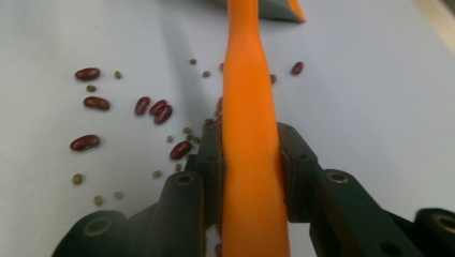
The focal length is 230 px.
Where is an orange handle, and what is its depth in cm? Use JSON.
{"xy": [254, 222], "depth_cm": 7.2}
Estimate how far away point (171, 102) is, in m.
0.169
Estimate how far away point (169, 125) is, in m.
0.160
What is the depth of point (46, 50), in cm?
17.1
